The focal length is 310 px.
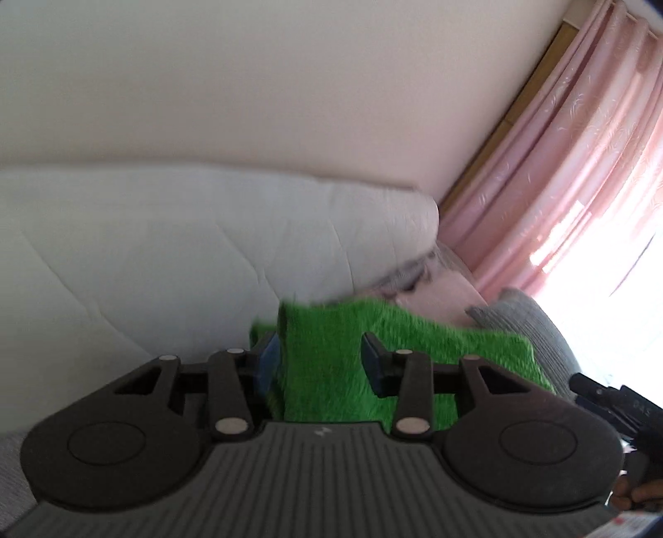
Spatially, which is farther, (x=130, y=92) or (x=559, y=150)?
(x=559, y=150)

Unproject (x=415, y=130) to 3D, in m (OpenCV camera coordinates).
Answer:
(0.277, -0.391, 0.833)

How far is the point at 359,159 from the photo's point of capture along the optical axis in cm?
73.5

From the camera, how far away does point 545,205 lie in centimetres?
125.3

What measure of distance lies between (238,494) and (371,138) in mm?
755

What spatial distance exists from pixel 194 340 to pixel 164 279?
89 millimetres

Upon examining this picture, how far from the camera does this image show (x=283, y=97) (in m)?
0.441

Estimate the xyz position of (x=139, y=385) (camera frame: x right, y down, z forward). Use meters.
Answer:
(-0.054, 0.036, 0.075)

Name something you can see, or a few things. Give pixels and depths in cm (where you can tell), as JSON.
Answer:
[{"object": "plain wall", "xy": [249, 83], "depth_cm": 37.8}, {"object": "fuzzy bright green garment", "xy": [332, 356]}, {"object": "white quilted duvet", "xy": [166, 257], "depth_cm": 28.0}]

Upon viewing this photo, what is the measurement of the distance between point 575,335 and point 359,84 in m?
1.648

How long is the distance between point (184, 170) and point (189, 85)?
11.5cm

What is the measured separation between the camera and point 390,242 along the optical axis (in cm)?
76.5

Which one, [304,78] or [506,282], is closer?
[304,78]

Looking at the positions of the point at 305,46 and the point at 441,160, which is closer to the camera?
the point at 305,46

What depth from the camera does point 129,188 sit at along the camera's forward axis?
0.835 ft

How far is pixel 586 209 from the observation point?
1.112m

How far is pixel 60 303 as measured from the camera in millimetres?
190

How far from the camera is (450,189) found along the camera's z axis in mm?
1633
